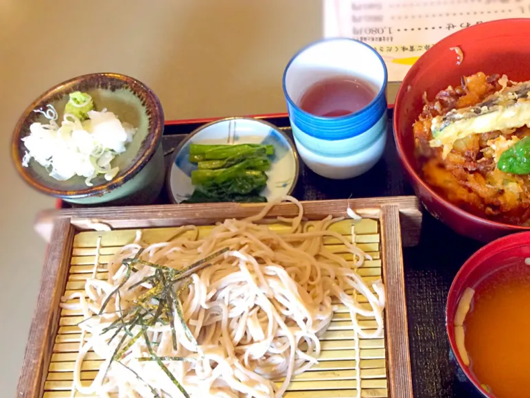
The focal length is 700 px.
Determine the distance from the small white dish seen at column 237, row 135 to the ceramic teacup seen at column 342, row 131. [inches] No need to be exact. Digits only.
4
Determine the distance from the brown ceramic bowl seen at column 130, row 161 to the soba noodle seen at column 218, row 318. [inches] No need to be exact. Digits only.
5
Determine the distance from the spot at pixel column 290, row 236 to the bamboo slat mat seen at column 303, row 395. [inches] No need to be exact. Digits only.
4
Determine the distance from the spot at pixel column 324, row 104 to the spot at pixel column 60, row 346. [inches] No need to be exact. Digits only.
9
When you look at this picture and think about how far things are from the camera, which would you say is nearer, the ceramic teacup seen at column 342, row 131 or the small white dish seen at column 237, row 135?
ceramic teacup
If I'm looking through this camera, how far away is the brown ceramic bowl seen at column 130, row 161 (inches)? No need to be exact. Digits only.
18
